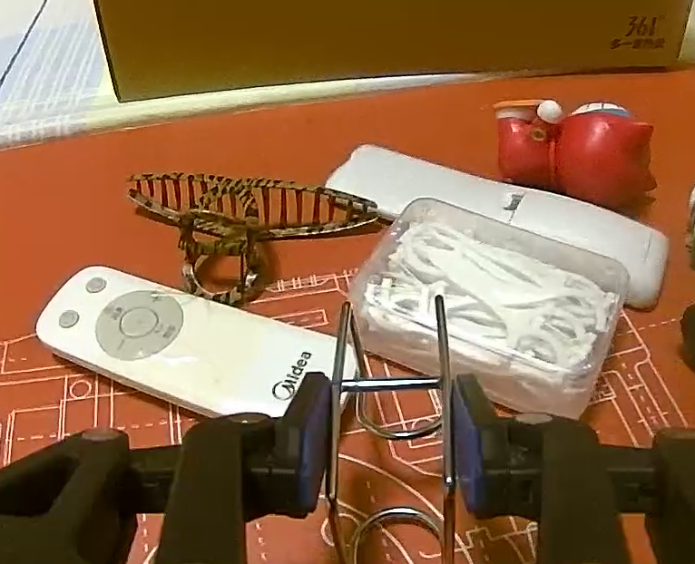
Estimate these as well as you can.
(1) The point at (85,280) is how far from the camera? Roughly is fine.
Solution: Roughly 0.24 meters from the viewpoint.
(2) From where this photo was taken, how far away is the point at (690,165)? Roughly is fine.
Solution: About 0.30 meters.
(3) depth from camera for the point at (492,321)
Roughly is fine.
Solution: Looks like 0.21 meters.
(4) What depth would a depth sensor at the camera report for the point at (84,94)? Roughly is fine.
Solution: 0.36 meters.
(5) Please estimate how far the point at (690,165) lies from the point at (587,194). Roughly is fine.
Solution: That's roughly 0.08 meters.
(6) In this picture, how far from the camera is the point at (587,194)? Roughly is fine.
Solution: Close to 0.26 meters.
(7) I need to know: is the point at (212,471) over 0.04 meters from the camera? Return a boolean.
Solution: True
